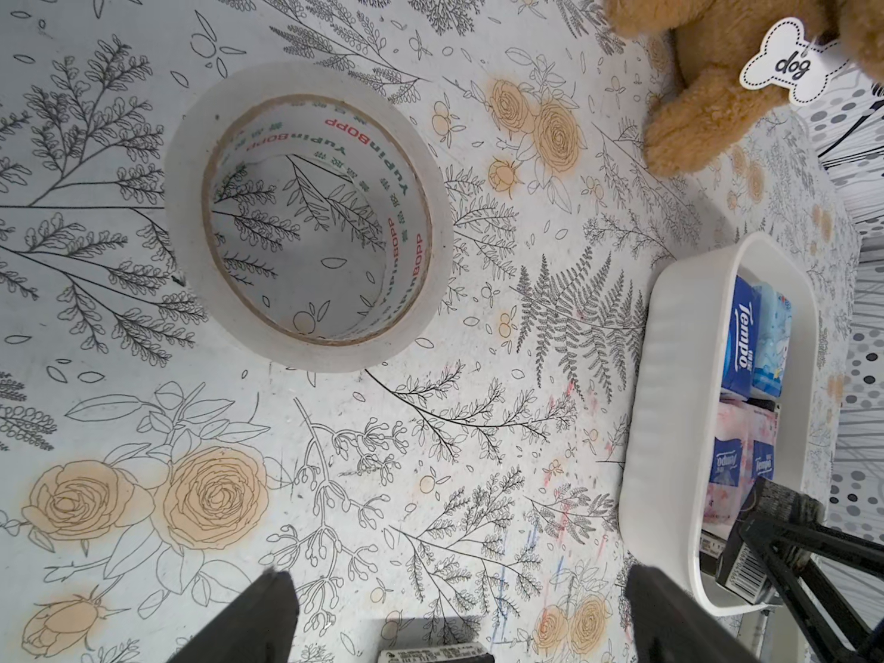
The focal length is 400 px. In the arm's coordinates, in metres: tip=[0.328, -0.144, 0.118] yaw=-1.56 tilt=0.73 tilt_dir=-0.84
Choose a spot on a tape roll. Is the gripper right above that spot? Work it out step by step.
Tape roll: pixel (309, 207)
Going straight down, the gripper lands at: (321, 474)
Error right in the picture ~ -0.005 m
Error up in the picture ~ 0.112 m
Picture right, in the arm's axes = (cos(yaw), sin(yaw)) = (cos(-1.56), sin(-1.56)) = (0.011, -1.000)
Picture up, in the arm's axes = (-sin(yaw), cos(yaw)) = (1.000, 0.011)
Move = error right * picture right + error up * picture up = -0.005 * (0.011, -1.000) + 0.112 * (1.000, 0.011) = (0.112, 0.006) m
Goal = tip + move = (0.328, -0.144) + (0.112, 0.006) = (0.440, -0.138) m
Distance to move = sqrt(0.112**2 + 0.006**2) = 0.112 m
Lined up (within 0.02 m)? 0.112 >= 0.02, so no
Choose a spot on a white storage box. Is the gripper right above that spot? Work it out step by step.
White storage box: pixel (691, 302)
Going straight down, the gripper lands at: (321, 474)
Error right in the picture ~ 0.240 m
Error up in the picture ~ 0.083 m
Picture right, in the arm's axes = (cos(yaw), sin(yaw)) = (cos(-1.56), sin(-1.56)) = (0.011, -1.000)
Picture up, in the arm's axes = (-sin(yaw), cos(yaw)) = (1.000, 0.011)
Move = error right * picture right + error up * picture up = 0.240 * (0.011, -1.000) + 0.083 * (1.000, 0.011) = (0.086, -0.239) m
Goal = tip + move = (0.328, -0.144) + (0.086, -0.239) = (0.414, -0.383) m
Distance to move = sqrt(0.086**2 + (-0.239)**2) = 0.254 m
Lined up (within 0.02 m)? 0.254 >= 0.02, so no
